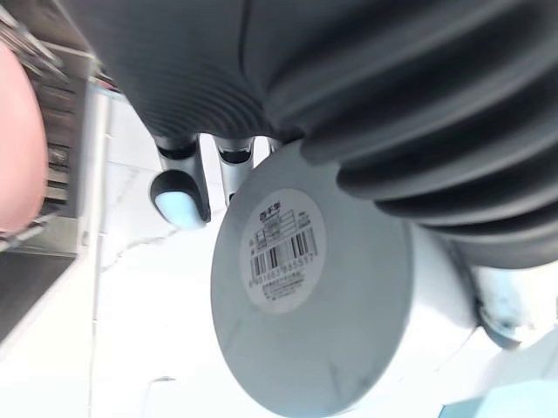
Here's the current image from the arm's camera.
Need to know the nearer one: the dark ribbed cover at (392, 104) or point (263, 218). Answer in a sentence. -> Comparing the dark ribbed cover at (392, 104) with point (263, 218), the nearer to the camera is the dark ribbed cover at (392, 104).
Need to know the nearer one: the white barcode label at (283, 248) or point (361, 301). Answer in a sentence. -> Comparing the white barcode label at (283, 248) with point (361, 301), the nearer to the camera is point (361, 301).
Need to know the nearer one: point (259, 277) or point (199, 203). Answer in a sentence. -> Comparing point (259, 277) with point (199, 203), the nearer to the camera is point (259, 277).
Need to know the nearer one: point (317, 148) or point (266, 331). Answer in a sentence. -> Comparing point (317, 148) with point (266, 331), the nearer to the camera is point (317, 148).
